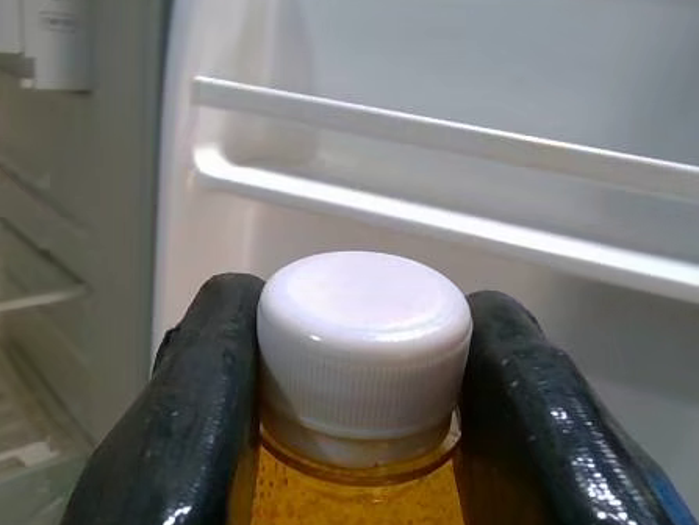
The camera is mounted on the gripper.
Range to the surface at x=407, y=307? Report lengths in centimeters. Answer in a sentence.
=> The camera is separated from the surface at x=407, y=307 by 8.2 cm.
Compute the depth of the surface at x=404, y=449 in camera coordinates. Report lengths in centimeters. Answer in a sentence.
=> The z-distance from the camera to the surface at x=404, y=449 is 8.0 cm.
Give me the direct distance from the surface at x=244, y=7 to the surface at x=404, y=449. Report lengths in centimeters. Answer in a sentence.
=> The vector from the surface at x=244, y=7 to the surface at x=404, y=449 has a length of 31.3 cm.
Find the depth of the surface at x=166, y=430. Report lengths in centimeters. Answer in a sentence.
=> The z-distance from the camera to the surface at x=166, y=430 is 6.0 cm.
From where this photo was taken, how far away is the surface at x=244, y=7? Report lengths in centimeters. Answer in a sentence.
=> The camera sees the surface at x=244, y=7 at a depth of 34.1 cm.
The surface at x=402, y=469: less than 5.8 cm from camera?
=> No.
